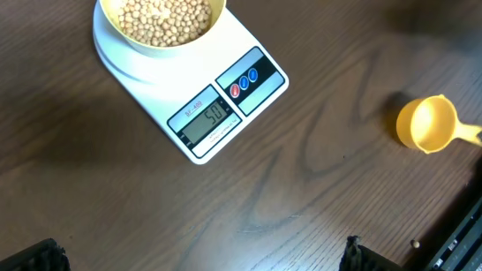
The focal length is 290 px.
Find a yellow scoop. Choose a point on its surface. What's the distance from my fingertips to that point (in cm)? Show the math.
Where the fingertips would meet: at (202, 260), depth ≈ 9.5 cm
Yellow scoop: at (429, 124), depth ≈ 35.2 cm
Forward = object depth - fingertip depth = 35.2 - 9.5 = 25.7 cm
Right of the fingertips ≈ 27.9 cm
Down from the fingertips ≈ -7.6 cm
Distance = sqrt(forward^2 + right^2 + down^2) = sqrt(25.7^2 + 27.9^2 + (-7.6)^2) = 38.7 cm
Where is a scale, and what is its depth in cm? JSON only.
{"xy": [206, 89], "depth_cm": 32.2}
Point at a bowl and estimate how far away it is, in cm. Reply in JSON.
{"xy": [186, 48], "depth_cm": 27.7}
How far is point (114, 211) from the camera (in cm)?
31.5
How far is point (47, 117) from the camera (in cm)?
32.3
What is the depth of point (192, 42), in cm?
26.3
